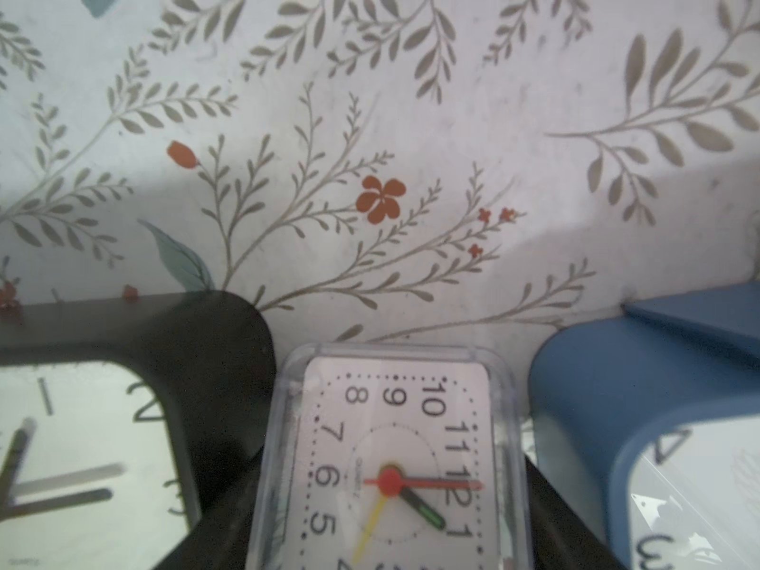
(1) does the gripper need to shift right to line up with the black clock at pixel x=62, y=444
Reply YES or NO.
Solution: NO
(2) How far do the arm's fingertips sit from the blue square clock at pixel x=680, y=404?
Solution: approximately 7.1 centimeters
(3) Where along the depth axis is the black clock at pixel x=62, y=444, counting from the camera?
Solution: approximately 8.6 centimeters
